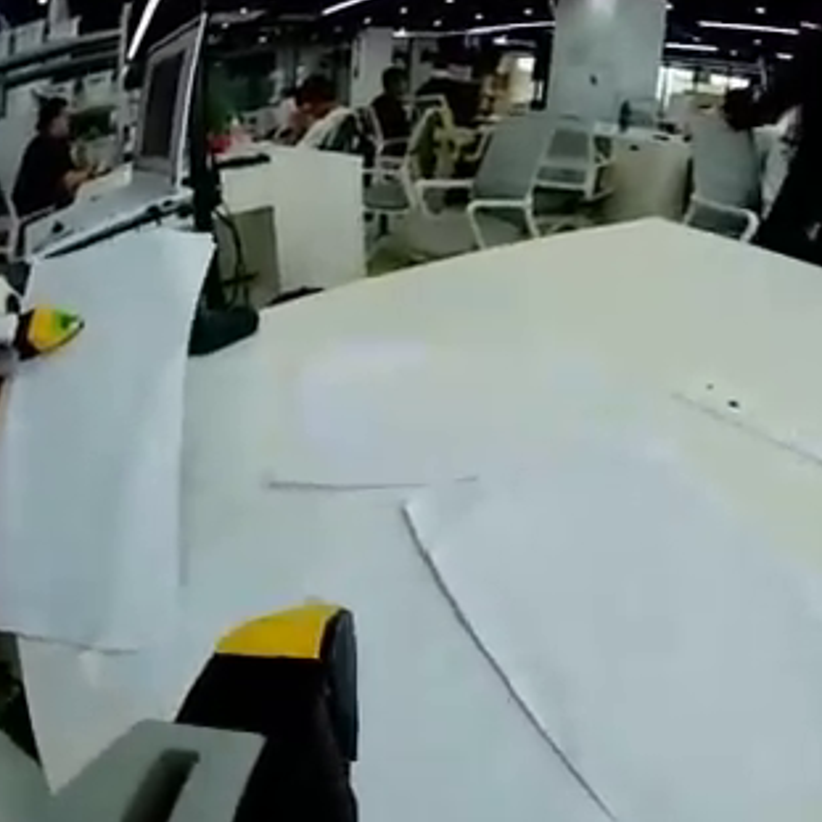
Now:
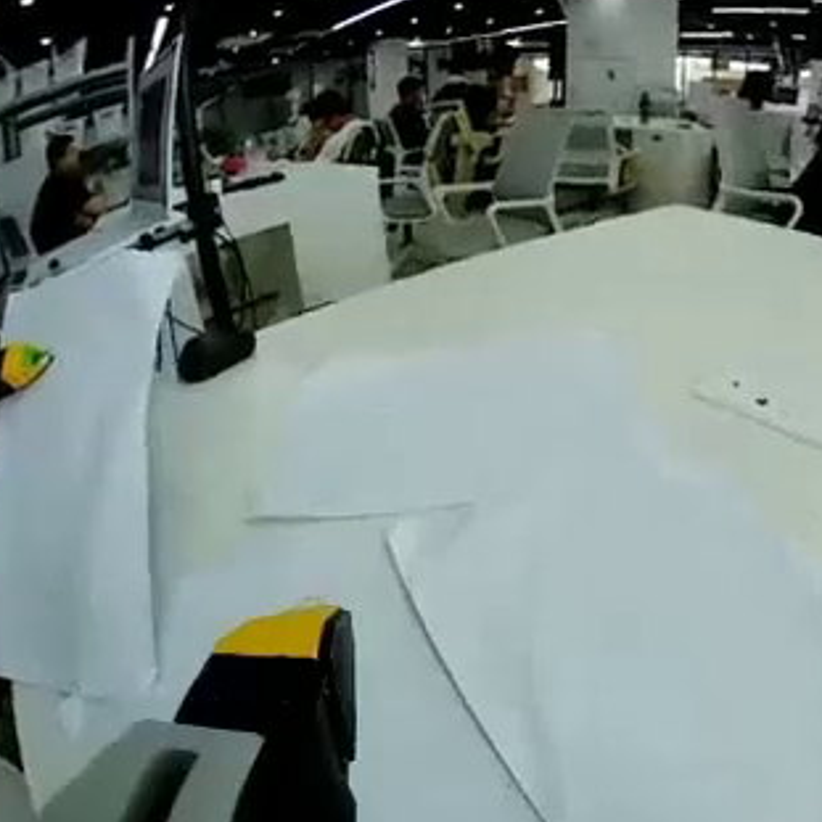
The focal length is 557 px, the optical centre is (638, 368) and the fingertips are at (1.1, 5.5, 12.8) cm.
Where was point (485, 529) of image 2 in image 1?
[494, 501]
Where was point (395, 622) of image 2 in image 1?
[414, 580]
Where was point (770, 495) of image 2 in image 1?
[743, 487]
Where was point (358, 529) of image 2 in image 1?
[373, 498]
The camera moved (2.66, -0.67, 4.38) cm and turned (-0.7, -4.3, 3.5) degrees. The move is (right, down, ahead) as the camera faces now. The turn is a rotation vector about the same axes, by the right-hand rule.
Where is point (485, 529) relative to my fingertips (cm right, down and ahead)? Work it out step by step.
Match in image 1: (494, 501)
Lens distortion: small
With the camera's turn undone = (494, 501) rotated by (0.7, 4.3, -3.5) degrees = (546, 499)
Disparity in x = 546 - 485 = 61 px
Pixels from centre = 546 - 638 = -92 px
Depth = (focal length · move right - pixels from centre · move ahead) / disparity = (557 · 2.66 - (-92) · 4.38) / 61 = (1481.62 - (-402.96)) / 61 = 1884.58 / 61 = 30.9 cm
Right of the camera ≈ -9.0 cm
Down from the camera ≈ 9.5 cm
Offset = (right, down, depth) - fingertips = (-9.0, 9.5, 30.9) - (1.1, 5.5, 12.8) = (-10.1, 4.0, 18.1) cm
Between the fingers? no
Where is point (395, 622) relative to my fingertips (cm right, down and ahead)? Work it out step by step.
Match in image 1: (414, 580)
Lens distortion: too large to triangulate
Estimated depth ≈ 24.5 cm
Right of the camera ≈ -12.5 cm
Down from the camera ≈ 13.0 cm
Offset = (right, down, depth) - fingertips = (-12.5, 13.0, 24.5) - (1.1, 5.5, 12.8) = (-13.6, 7.5, 11.7) cm
Between the fingers? no
